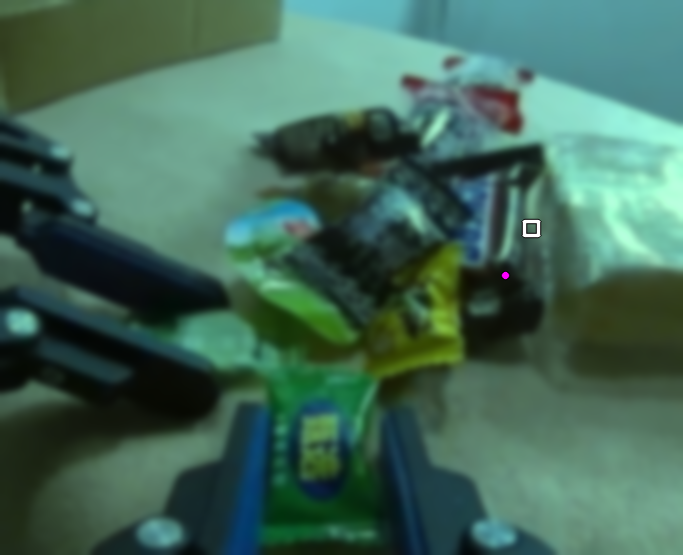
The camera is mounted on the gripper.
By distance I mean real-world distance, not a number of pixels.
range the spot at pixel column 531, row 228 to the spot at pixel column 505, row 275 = 2.9 centimetres
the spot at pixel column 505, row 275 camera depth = 15.2 centimetres
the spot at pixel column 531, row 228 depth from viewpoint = 17.2 centimetres
